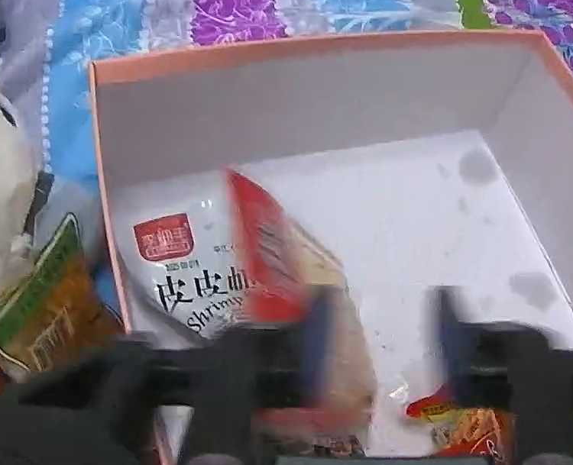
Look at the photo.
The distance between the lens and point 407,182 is 425 mm.
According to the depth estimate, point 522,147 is 414 mm from the camera.
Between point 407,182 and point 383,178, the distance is 20 mm.
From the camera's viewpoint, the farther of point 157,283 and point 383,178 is point 383,178.
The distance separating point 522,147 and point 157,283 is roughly 289 mm.
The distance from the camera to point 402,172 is 428 mm.
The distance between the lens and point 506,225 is 422 mm.
